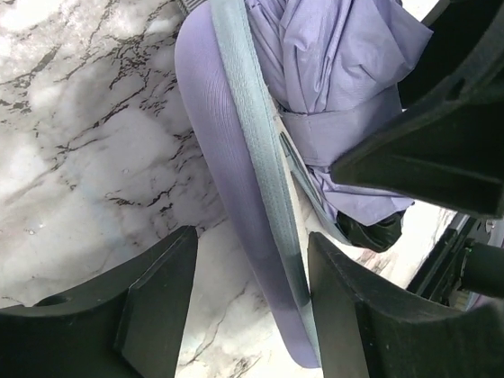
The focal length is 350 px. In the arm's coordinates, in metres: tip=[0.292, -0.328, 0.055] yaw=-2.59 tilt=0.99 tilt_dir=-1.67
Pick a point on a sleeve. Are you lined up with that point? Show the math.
Sleeve: pixel (218, 138)
Where the gripper would land if lowered straight down: (249, 240)
Error right in the picture ~ -0.024 m
Error up in the picture ~ 0.042 m
Picture right, in the arm's axes = (cos(yaw), sin(yaw)) = (cos(-2.59), sin(-2.59)) = (-0.852, -0.524)
Picture up, in the arm's axes = (-sin(yaw), cos(yaw)) = (0.524, -0.852)
Move = error right * picture right + error up * picture up = -0.024 * (-0.852, -0.524) + 0.042 * (0.524, -0.852) = (0.042, -0.023) m
Target = tip + move = (0.292, -0.328) + (0.042, -0.023) = (0.334, -0.351) m
Distance to move = sqrt(0.042**2 + (-0.023)**2) = 0.048 m
Lined up (within 0.02 m)? 0.048 >= 0.02, so no
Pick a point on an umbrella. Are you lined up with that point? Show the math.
Umbrella: pixel (334, 57)
Where the gripper would land if lowered straight down: (249, 240)
Error right in the picture ~ 0.036 m
Error up in the picture ~ 0.076 m
Picture right, in the arm's axes = (cos(yaw), sin(yaw)) = (cos(-2.59), sin(-2.59)) = (-0.852, -0.524)
Picture up, in the arm's axes = (-sin(yaw), cos(yaw)) = (0.524, -0.852)
Move = error right * picture right + error up * picture up = 0.036 * (-0.852, -0.524) + 0.076 * (0.524, -0.852) = (0.009, -0.084) m
Target = tip + move = (0.292, -0.328) + (0.009, -0.084) = (0.301, -0.412) m
Distance to move = sqrt(0.009**2 + (-0.084)**2) = 0.084 m
Lined up (within 0.02 m)? 0.084 >= 0.02, so no
